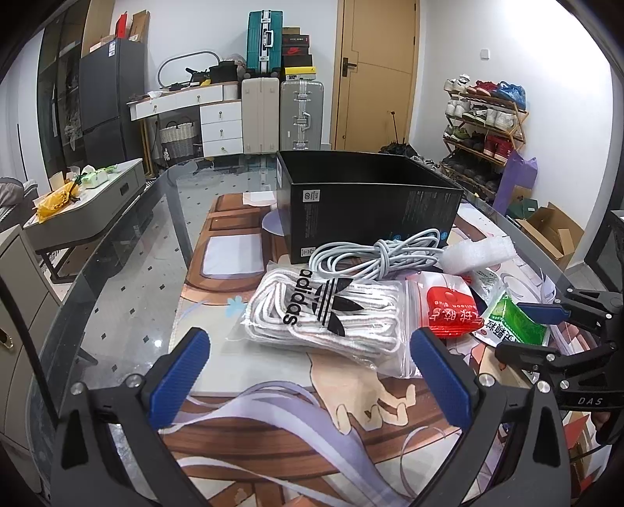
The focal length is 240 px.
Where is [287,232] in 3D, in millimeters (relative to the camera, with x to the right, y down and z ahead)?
(-20, -24, 212)

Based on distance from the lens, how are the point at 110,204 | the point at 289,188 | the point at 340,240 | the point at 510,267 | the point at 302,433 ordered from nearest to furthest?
the point at 302,433
the point at 289,188
the point at 340,240
the point at 510,267
the point at 110,204

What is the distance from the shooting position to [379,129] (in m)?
2.278

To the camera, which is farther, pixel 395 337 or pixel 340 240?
pixel 340 240

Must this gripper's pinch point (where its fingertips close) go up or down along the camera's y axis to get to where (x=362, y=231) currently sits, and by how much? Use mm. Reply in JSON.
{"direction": "up", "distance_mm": 59}

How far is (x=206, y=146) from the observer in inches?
67.11

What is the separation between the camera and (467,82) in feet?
3.667

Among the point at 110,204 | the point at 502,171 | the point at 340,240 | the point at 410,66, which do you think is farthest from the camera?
the point at 410,66

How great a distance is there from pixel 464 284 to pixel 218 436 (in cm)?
20.4

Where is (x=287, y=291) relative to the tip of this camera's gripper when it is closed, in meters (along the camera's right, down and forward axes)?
(-0.014, -0.015, 0.021)

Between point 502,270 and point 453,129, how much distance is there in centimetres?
184.4

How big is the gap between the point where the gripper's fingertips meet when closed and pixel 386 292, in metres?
0.059

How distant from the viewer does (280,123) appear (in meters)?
1.704

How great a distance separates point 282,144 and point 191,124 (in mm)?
814

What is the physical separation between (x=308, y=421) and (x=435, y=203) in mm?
209

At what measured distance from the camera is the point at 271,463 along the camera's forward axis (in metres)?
0.087

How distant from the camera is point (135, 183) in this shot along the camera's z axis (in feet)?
3.056

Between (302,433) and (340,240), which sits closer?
(302,433)

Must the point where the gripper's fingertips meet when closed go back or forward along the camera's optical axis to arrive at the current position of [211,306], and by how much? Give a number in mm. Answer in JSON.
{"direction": "forward", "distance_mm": 38}

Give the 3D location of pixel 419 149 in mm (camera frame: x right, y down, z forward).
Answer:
(1222, -1231, 2295)

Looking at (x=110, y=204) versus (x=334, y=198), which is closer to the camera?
(x=334, y=198)

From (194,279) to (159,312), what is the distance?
0.043m

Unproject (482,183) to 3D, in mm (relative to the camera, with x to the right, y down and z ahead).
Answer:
(1175, -523, 1272)

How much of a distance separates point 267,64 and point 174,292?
1.974m

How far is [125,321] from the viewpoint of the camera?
0.156 m

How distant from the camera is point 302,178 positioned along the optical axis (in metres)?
0.274

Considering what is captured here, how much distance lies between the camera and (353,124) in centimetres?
222.2
